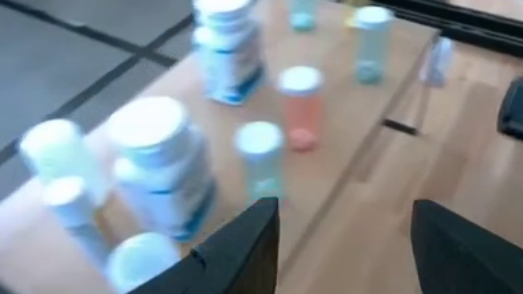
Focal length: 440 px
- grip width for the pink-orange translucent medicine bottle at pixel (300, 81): 0.026 metres
